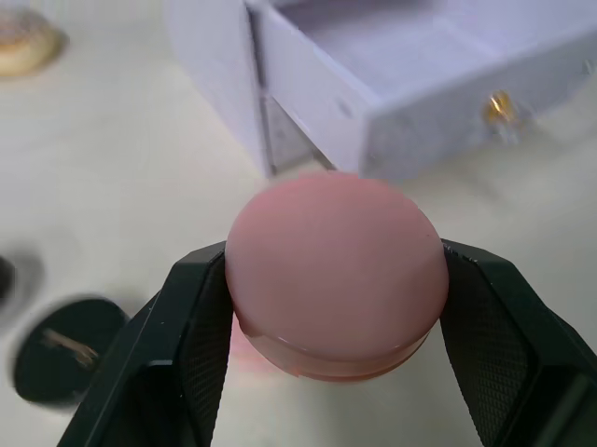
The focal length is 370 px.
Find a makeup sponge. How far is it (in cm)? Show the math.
Position in the image: (337, 270)
Opposite edges: (234, 305), (442, 248)
Size in pixels = √((442 - 234)² + (305 - 248)²) = 216 px
Real size ≈ 5.1 cm
Depth = focal length × real size / size in pixels = 370 × 5.1 / 216 = 8.7 cm
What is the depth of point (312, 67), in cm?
15.4
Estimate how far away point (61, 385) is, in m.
0.16
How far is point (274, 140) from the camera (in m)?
0.25
